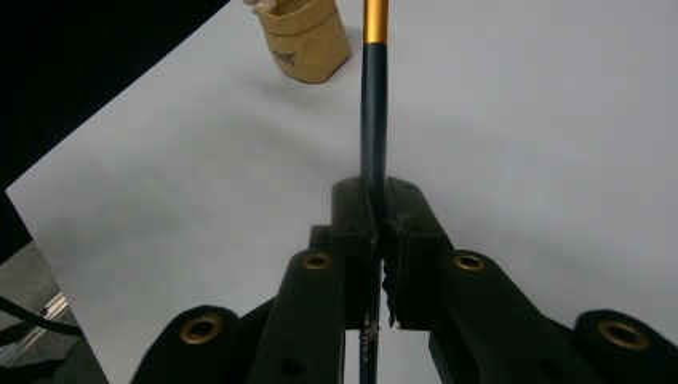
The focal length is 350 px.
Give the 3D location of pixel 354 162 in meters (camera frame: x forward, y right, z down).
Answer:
(0.282, 0.013, -0.024)

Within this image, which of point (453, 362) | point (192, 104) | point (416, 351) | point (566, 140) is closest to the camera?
point (453, 362)

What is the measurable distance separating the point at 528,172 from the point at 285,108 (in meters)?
0.230

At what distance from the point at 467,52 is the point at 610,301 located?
0.230 m

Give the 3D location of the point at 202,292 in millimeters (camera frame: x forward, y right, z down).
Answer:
(259, -102, 75)

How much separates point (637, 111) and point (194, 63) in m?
0.485

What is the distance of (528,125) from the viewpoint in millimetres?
248

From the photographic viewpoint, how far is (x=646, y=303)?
6.65 inches

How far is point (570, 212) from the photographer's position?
0.205 m

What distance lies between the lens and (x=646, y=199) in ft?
0.640

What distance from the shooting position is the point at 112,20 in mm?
745

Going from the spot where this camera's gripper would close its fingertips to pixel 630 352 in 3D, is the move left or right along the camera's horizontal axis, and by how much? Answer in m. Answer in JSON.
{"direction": "right", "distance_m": 0.036}

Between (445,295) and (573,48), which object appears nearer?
(445,295)

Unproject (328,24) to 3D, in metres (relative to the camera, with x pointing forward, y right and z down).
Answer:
(0.323, -0.009, -0.156)

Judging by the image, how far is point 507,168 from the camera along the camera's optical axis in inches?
9.22

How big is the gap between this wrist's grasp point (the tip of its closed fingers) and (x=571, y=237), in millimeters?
151

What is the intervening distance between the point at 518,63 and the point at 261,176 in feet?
0.779

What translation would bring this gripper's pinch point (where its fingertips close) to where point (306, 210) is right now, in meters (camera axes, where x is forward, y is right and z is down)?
(0.158, -0.034, 0.008)

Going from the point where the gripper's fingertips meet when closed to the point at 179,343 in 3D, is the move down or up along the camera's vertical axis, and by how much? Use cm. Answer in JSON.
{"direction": "down", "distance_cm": 1.8}

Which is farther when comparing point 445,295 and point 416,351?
point 416,351

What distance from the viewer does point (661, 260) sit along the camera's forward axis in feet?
0.581

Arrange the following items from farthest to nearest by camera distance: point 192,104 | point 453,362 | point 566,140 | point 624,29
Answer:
point 192,104, point 624,29, point 566,140, point 453,362

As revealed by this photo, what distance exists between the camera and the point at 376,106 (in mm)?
83

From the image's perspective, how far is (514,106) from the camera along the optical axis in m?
0.262

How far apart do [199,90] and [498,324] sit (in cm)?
45.0

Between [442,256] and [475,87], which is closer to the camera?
[442,256]

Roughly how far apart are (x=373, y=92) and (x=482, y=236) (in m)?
0.162
